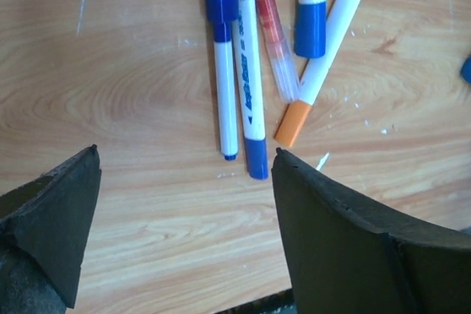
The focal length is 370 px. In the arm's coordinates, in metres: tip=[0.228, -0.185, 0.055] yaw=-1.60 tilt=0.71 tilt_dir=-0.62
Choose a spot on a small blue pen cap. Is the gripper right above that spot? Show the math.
Small blue pen cap: pixel (256, 149)
Where the gripper would land: (146, 121)
Offset right in the image: about 0.066 m
Offset up in the image: about -0.024 m
Image right, in the arm's axes = (cos(yaw), sin(yaw)) = (cos(-1.60), sin(-1.60)) = (-0.029, -1.000)
Image up, in the arm's axes = (-sin(yaw), cos(yaw)) = (1.000, -0.029)
Move = offset right * image right + offset up * image up = 0.066 * (-0.029, -1.000) + (-0.024) * (1.000, -0.029) = (-0.026, -0.065) m
Target = tip + move = (0.228, -0.185) + (-0.026, -0.065) = (0.202, -0.250) m
Length of the move = sqrt((-0.026)^2 + (-0.065)^2) = 0.070 m
Lined up (within 0.02 m)? 0.070 >= 0.02, so no
